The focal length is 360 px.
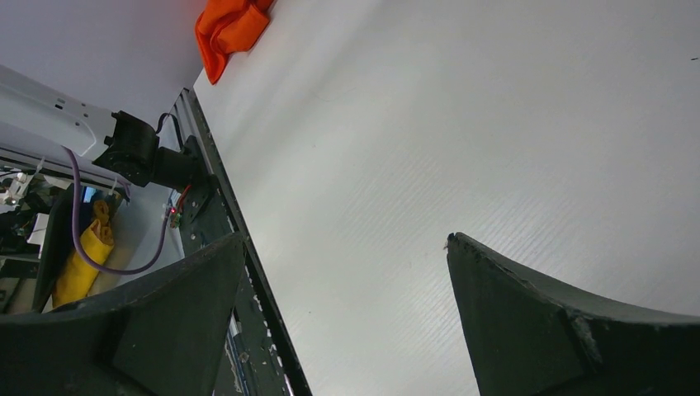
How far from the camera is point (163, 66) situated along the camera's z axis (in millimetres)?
778

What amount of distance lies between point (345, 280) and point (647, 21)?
28.3 centimetres

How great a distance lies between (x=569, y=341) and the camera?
68 mm

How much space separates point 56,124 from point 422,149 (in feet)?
1.54

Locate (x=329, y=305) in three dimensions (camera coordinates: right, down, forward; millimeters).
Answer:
(-17, 98, 329)

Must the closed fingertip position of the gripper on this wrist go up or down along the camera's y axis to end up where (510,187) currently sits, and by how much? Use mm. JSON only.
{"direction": "up", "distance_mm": 25}

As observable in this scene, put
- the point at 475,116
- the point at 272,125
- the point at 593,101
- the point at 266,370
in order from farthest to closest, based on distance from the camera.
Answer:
the point at 272,125, the point at 266,370, the point at 475,116, the point at 593,101

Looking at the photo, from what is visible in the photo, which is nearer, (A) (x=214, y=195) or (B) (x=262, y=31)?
(A) (x=214, y=195)

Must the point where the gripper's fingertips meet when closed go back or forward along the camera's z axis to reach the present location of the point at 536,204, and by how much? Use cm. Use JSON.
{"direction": "forward", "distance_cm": 8.1}

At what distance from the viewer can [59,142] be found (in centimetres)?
47.4

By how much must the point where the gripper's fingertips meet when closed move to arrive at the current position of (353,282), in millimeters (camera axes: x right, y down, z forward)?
(6, 57, 168)

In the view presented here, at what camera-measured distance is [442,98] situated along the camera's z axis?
1.013 ft

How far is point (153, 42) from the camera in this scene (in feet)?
2.43

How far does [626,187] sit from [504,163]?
0.07 m

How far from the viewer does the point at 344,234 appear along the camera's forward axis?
0.34 m

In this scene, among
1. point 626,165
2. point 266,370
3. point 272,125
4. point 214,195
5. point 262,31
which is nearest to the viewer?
point 626,165

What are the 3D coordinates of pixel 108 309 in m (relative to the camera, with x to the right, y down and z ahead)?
(-0.048, 0.022, 0.070)

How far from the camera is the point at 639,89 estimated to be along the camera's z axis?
21.0cm

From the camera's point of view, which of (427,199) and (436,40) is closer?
(427,199)

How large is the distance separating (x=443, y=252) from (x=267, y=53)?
458 millimetres

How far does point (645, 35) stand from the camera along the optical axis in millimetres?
216

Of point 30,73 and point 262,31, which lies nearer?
point 262,31

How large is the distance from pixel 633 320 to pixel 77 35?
0.90 meters

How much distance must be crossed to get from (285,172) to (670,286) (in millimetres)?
365

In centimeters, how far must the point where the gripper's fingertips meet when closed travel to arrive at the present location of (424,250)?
14.4

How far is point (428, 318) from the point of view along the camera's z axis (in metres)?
0.26

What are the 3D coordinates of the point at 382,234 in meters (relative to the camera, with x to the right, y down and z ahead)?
(0.030, 0.031, 0.311)
